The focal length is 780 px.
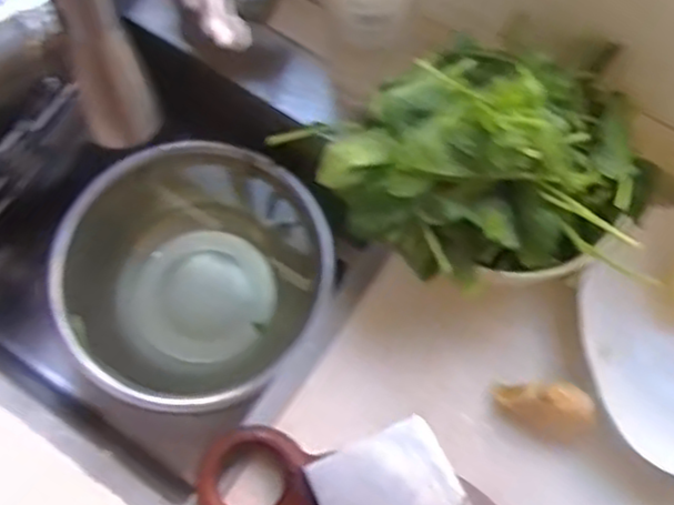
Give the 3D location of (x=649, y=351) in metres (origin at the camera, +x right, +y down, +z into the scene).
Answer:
(0.275, 0.088, 0.686)

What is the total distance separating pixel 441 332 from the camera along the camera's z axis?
2.303 ft

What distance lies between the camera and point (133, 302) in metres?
0.91

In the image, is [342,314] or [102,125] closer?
[102,125]

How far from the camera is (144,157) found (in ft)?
2.82

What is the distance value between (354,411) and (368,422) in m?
0.01

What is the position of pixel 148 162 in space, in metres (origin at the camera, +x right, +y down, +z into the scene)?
(-0.209, -0.099, 0.861)

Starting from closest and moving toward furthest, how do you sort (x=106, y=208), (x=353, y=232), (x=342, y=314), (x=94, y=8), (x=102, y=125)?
(x=94, y=8) < (x=102, y=125) < (x=353, y=232) < (x=342, y=314) < (x=106, y=208)

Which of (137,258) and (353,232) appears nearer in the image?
(353,232)

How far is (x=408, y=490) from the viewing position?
2.041 ft

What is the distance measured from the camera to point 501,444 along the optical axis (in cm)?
66.8

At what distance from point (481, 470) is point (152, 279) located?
0.45 metres

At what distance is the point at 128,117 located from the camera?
1.770ft

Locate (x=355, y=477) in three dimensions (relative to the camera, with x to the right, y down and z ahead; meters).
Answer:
(0.015, 0.182, 0.620)

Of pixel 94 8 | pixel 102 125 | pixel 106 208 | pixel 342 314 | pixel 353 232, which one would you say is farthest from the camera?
pixel 106 208

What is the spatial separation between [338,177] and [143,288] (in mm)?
380

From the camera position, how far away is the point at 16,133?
0.81m

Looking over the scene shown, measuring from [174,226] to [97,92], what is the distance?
39.7 cm

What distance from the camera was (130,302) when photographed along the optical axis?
0.90m

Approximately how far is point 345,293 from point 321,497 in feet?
0.66

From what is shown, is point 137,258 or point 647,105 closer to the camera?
point 647,105

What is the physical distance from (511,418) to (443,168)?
242mm

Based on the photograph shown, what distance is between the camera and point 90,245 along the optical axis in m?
0.86
